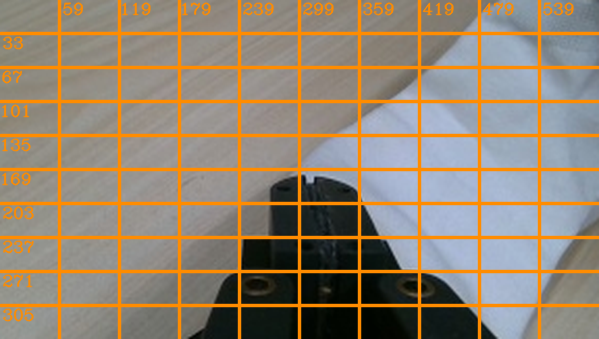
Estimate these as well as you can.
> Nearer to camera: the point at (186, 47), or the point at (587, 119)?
point at (587, 119)
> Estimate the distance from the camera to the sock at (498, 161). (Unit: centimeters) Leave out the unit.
17.4
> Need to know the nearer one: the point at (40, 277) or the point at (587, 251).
point at (40, 277)
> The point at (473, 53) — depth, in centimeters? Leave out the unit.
18.2
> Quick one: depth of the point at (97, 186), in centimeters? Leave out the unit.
16.7
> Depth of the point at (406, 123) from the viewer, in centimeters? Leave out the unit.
17.4
